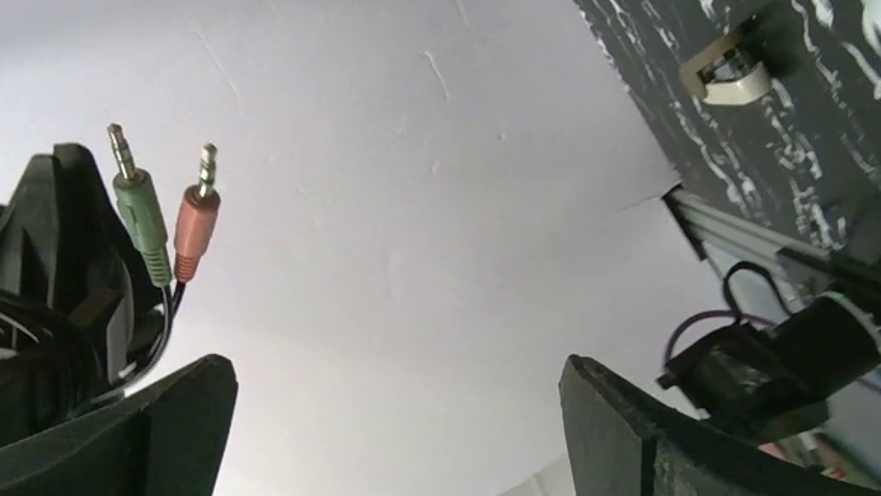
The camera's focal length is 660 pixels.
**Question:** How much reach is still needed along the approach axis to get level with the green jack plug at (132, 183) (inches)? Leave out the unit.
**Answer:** 4.3

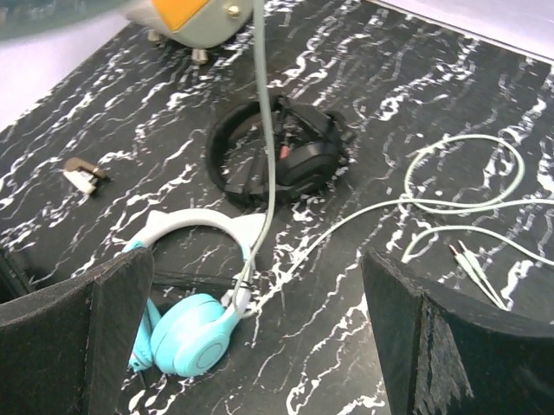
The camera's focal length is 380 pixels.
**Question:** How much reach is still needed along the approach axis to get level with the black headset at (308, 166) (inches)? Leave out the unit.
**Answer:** 9.6

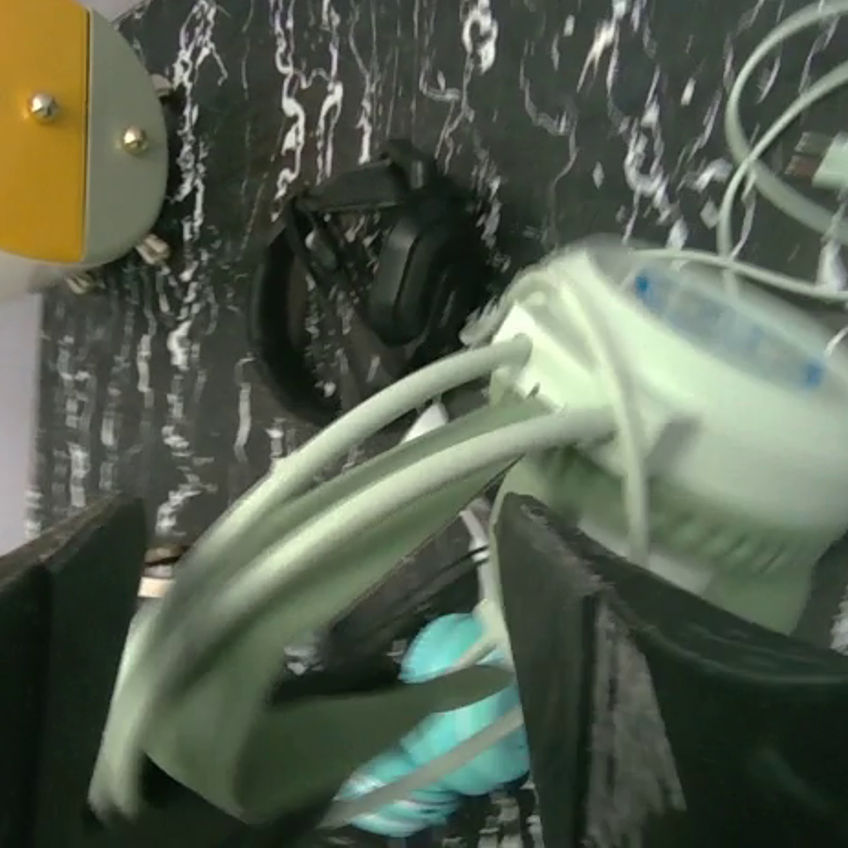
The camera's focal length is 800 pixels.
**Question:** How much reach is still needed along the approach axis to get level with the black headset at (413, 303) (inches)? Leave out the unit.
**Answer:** 9.9

